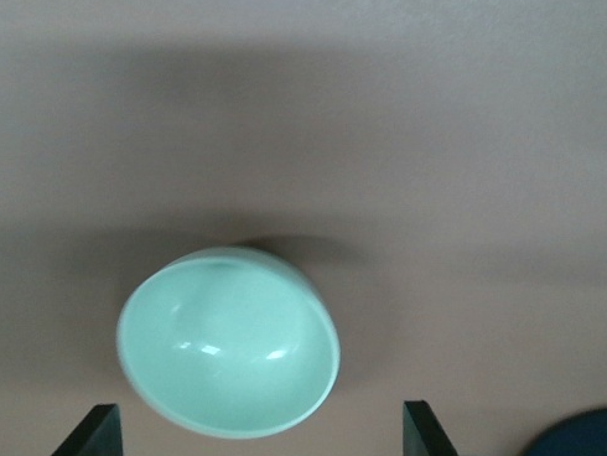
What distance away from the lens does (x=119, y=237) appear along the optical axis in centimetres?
32.0

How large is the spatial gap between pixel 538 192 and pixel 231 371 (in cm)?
23.5

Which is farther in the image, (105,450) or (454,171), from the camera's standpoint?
(454,171)

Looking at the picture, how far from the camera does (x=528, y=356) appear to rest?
33.9cm

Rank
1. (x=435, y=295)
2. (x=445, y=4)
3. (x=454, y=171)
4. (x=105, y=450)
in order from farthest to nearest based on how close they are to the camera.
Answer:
1. (x=435, y=295)
2. (x=454, y=171)
3. (x=445, y=4)
4. (x=105, y=450)

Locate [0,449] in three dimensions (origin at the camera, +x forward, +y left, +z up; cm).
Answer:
(40.9, 26.5, -19.4)

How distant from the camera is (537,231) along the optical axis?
0.301 meters

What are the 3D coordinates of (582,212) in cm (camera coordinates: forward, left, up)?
(29.5, -17.1, 0.9)

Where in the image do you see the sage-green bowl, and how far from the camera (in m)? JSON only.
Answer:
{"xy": [229, 342], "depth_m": 0.340}

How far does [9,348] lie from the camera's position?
36.3 cm

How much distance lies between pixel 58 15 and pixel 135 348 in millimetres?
205

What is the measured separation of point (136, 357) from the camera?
0.311 metres

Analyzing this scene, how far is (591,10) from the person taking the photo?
251mm

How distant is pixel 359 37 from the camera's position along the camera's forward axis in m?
0.263

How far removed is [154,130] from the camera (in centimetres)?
28.9

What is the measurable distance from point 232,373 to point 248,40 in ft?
0.729

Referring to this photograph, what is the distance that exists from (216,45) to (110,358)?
24.4 cm

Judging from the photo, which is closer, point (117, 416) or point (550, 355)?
point (117, 416)
